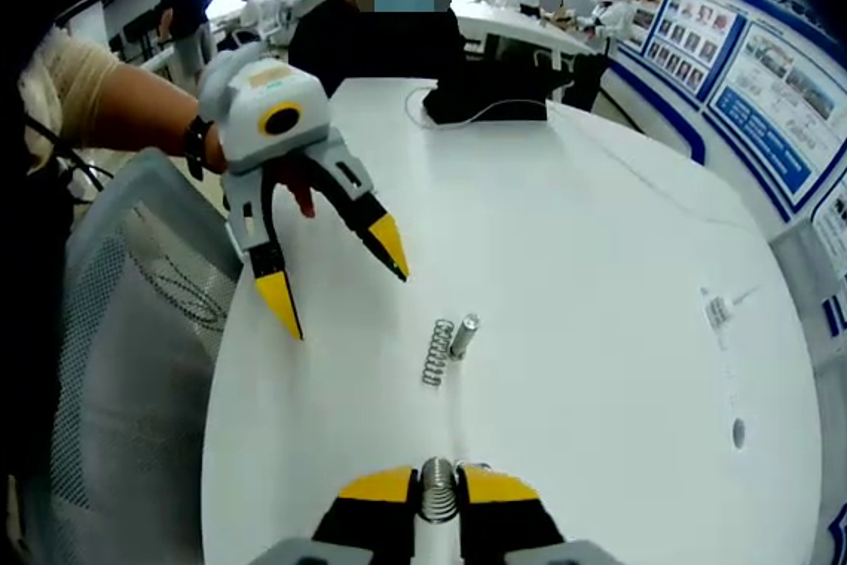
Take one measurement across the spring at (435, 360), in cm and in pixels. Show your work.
True span ≈ 5.5 cm
Endpoints: (430, 384), (446, 320)
Span in pixels = sqrt((446 - 430)^2 + (384 - 320)^2) = 66 px
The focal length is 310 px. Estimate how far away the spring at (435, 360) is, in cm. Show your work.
Distance = focal length * true span / span in pixels = 310 * 5.5 / 66 = 25.8 cm
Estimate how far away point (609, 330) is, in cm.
28.6
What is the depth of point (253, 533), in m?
0.169
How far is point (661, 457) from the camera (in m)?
0.232
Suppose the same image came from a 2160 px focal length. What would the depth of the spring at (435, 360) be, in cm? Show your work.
Distance = focal length * true span / span in pixels = 2160 * 5.5 / 66 = 180.0 cm
